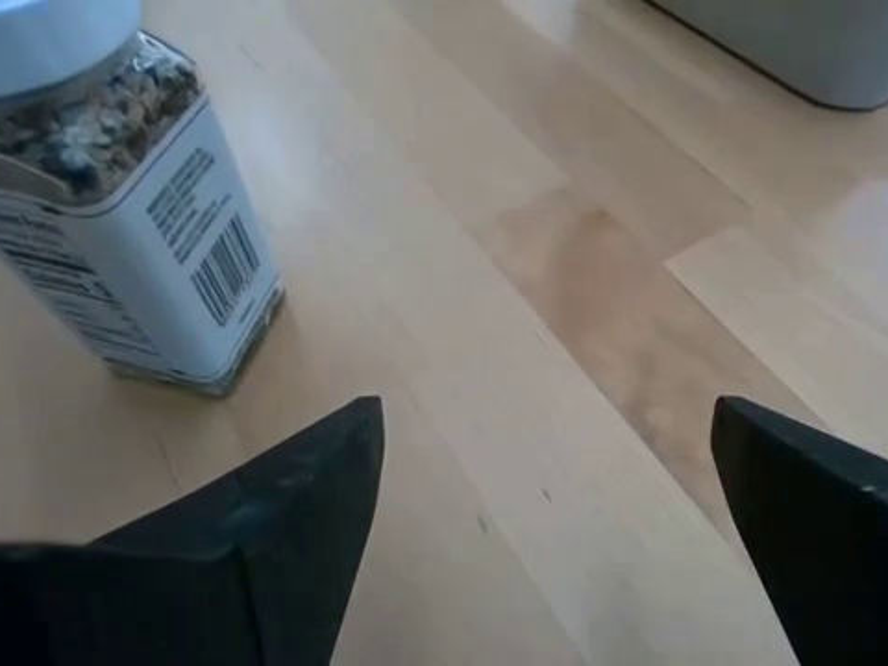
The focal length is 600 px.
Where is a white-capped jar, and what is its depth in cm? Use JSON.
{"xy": [61, 137], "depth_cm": 10.5}
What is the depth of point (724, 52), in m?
0.284
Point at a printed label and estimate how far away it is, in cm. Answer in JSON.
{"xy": [145, 265], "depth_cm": 12.8}
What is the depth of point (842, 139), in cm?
24.9
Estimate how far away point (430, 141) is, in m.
0.244
